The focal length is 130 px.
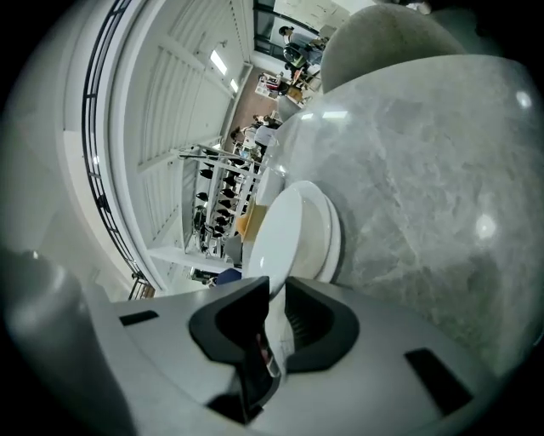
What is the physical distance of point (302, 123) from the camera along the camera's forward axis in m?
0.30

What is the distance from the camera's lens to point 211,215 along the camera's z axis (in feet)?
5.83

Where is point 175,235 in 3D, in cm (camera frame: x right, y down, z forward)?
(-308.9, 66.0, 327.6)

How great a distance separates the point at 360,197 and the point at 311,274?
0.09 m

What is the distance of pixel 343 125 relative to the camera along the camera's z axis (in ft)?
0.48

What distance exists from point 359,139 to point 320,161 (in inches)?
2.78

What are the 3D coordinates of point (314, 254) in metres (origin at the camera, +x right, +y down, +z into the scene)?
(0.035, 0.038, 0.114)

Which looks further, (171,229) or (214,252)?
(171,229)

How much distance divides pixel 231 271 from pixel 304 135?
189.6 centimetres

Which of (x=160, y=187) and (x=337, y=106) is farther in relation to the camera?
(x=160, y=187)

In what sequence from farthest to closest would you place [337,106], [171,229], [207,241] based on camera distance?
[171,229], [207,241], [337,106]

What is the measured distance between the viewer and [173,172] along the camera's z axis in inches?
101.66

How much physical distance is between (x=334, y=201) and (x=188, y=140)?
401.8 centimetres

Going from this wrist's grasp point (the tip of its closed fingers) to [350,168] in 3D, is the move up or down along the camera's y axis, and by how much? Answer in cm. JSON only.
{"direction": "up", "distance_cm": 10.3}

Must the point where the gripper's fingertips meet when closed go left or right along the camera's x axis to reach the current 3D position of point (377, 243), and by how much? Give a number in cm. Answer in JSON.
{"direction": "right", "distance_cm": 8.4}

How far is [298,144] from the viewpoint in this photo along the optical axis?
11.36 inches

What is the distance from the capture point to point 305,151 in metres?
0.24

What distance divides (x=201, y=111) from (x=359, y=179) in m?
4.25

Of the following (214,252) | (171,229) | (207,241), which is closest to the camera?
(207,241)

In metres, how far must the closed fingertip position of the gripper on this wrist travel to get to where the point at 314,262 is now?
0.04

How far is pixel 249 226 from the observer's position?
16.15 inches

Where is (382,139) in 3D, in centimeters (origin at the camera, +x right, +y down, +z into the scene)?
(9.9, -7.0, 9.0)

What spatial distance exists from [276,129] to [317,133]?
1.73 meters

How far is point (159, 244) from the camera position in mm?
2022

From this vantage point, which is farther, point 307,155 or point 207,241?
point 207,241

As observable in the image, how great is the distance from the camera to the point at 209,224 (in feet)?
5.75

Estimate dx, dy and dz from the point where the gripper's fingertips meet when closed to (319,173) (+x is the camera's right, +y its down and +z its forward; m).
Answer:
(0.070, -0.114, 0.075)
